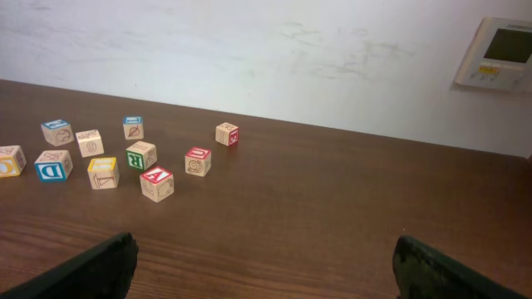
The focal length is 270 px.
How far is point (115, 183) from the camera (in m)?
0.360
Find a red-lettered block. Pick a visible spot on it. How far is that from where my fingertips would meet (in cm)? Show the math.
Where the fingertips would meet: pixel (263, 247), depth ~ 9.5 cm
Red-lettered block: pixel (158, 178), depth ~ 34.3 cm
Forward = object depth - fingertip depth = 34.3 - 9.5 = 24.8 cm
Right of the fingertips ~ -13.4 cm
Down from the fingertips ~ 0.3 cm
Distance = sqrt(forward**2 + right**2 + down**2) = sqrt(24.8**2 + (-13.4)**2 + 0.3**2) = 28.2 cm
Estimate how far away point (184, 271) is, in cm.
26.9
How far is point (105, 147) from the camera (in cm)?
44.5
